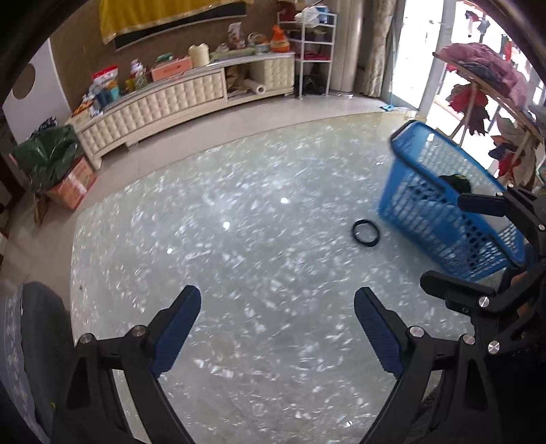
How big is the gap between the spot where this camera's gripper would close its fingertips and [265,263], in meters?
0.141

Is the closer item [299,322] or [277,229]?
[299,322]

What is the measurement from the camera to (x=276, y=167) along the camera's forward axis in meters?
0.373

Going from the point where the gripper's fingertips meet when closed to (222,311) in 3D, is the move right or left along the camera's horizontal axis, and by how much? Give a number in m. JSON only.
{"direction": "left", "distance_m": 0.064}

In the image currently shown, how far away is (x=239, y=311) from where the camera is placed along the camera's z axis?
0.235 m

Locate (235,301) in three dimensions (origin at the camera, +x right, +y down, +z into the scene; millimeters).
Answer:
(-49, 88, 243)

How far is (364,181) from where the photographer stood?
0.357m

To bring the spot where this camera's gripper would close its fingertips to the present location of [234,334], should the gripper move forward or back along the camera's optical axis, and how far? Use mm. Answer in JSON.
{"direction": "forward", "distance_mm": 89}

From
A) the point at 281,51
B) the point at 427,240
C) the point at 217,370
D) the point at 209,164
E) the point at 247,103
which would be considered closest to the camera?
the point at 217,370

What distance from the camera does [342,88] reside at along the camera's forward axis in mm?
1541

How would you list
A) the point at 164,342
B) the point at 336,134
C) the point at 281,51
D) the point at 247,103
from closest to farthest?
the point at 164,342, the point at 336,134, the point at 281,51, the point at 247,103

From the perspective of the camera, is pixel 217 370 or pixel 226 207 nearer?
pixel 217 370

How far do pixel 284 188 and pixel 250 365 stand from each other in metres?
0.268

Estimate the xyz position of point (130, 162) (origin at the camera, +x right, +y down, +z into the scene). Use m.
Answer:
(-0.951, -0.437, 1.077)

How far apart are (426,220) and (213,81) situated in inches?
58.15

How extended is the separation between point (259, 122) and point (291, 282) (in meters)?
1.267

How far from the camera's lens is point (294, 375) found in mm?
193

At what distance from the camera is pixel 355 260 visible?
272mm

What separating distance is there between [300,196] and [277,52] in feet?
4.911

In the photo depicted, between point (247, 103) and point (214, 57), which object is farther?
point (247, 103)

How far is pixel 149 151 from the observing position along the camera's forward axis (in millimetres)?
1122

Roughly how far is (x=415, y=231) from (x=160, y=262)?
375 millimetres

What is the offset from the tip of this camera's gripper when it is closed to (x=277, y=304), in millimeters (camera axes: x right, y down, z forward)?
(3, 56, 110)

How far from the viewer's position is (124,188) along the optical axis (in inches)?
13.92

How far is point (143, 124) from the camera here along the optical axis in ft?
3.558

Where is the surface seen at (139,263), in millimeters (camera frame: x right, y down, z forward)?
(-206, 52, 265)

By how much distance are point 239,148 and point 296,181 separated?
0.499 feet
